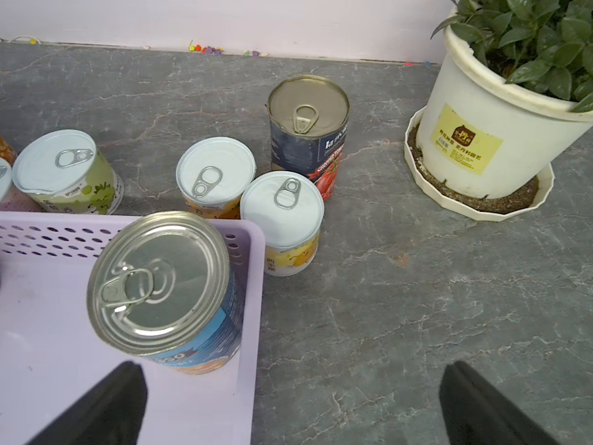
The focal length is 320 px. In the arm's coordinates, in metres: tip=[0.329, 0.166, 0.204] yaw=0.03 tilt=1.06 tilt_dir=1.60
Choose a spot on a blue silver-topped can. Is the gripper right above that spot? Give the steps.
Blue silver-topped can: pixel (164, 288)
Where the gripper would land: (290, 413)
Gap right in the picture ≈ -0.076 m
Gap up in the picture ≈ 0.055 m
Picture right, in the arm's axes = (cos(yaw), sin(yaw)) = (cos(0.03), sin(0.03)) = (1.000, 0.030)
Picture up, in the arm's axes = (-sin(yaw), cos(yaw)) = (-0.030, 1.000)
Move = gap right · picture right + gap up · picture up = -0.076 · (1.000, 0.030) + 0.055 · (-0.030, 1.000) = (-0.078, 0.053) m
Goal = tip + move = (0.329, 0.166) + (-0.078, 0.053) = (0.251, 0.219) m
Distance to move = √((-0.078)² + 0.053²) = 0.094 m
Lined up (within 0.02 m)? 0.094 ≥ 0.02, so no
